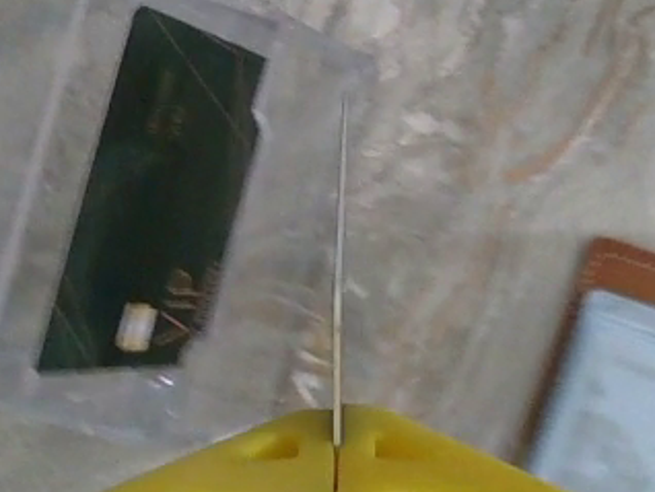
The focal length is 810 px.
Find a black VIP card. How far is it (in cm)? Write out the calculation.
Position in the image: (178, 141)
Endpoints: (116, 366), (207, 34)
Size in pixels = sqrt((207 - 116)^2 + (366 - 34)^2) = 344 px
True size ≈ 8.4 cm
Distance = focal length * true size / size in pixels = 810 * 8.4 / 344 = 19.8 cm
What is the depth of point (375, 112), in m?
0.224
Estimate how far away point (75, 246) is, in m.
0.179
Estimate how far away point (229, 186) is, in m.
0.214
